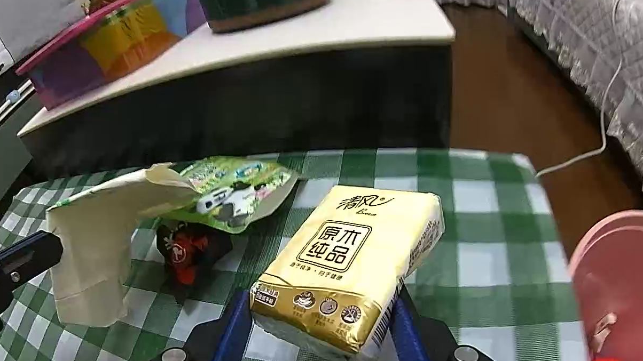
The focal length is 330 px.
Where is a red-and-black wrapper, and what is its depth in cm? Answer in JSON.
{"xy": [188, 251], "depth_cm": 21.1}
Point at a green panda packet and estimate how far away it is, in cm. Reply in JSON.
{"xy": [237, 186], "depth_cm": 23.3}
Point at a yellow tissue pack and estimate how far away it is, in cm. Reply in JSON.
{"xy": [350, 259], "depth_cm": 11.2}
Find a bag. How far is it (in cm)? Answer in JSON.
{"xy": [94, 249], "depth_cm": 16.4}
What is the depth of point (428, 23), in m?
0.209
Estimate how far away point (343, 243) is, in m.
0.119
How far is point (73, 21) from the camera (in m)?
1.105
